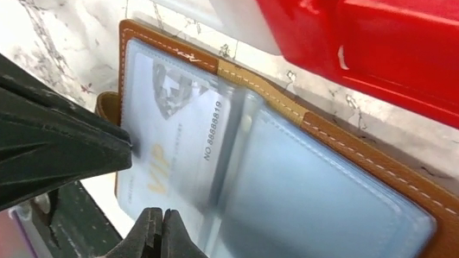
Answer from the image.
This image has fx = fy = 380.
How far should I advance the hand so its fingertips are level with the white VIP credit card at column 176, row 97? Measure in inches. Format: JSON
Answer:
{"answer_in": 1.4}
For alignment with the white VIP credit card at column 176, row 97, what lateral step should the arm take? Measure in inches. Format: JSON Use signs: + is right.
Answer:
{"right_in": 0.2}
